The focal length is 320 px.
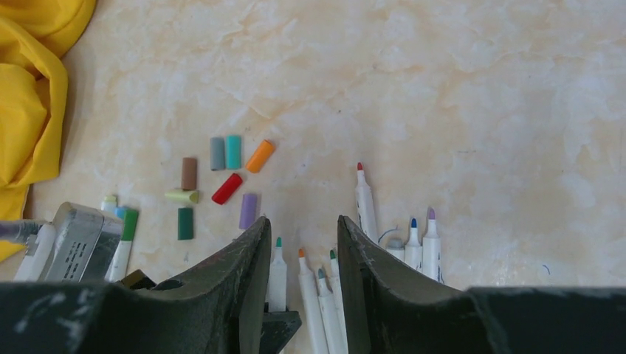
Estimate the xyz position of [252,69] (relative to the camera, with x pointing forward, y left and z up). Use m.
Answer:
(0.301, 0.058, 0.103)

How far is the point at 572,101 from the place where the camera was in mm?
218

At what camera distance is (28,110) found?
0.324 meters

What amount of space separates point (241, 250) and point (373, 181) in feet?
0.564

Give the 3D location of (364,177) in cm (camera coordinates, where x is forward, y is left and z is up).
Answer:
(25.6, -4.1, 0.1)

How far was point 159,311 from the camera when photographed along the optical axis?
4.3 centimetres

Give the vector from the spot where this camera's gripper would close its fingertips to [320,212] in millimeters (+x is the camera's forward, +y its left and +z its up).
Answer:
(116, -10, -7)

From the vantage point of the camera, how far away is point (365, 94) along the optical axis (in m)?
0.264

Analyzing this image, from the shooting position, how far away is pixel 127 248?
1.043 ft

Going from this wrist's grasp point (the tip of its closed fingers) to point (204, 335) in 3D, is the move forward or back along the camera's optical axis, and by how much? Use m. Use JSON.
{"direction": "back", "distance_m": 0.094}

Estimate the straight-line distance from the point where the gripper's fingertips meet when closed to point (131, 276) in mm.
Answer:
124

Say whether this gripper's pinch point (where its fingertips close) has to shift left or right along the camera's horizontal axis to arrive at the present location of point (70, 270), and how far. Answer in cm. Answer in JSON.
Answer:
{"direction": "left", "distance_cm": 10.4}

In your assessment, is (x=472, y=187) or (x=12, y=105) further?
(x=12, y=105)

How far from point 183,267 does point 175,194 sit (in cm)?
7.0

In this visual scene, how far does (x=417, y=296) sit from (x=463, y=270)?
0.190m

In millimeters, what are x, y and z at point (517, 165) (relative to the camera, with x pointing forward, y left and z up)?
(224, -145, 10)

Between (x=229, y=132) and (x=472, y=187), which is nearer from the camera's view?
(x=472, y=187)

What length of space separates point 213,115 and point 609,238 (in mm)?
322

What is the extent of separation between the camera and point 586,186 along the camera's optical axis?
0.689 ft

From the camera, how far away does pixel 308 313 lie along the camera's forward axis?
25.7cm

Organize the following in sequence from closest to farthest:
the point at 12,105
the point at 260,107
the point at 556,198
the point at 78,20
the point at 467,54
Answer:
the point at 556,198, the point at 467,54, the point at 260,107, the point at 12,105, the point at 78,20

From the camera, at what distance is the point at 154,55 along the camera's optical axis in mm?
341

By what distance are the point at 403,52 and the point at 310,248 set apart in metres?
0.177

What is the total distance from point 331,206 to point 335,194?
0.033 feet

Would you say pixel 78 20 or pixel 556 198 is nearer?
pixel 556 198

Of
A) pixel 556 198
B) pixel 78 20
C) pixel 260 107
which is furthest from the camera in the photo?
pixel 78 20

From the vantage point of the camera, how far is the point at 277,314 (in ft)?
0.770
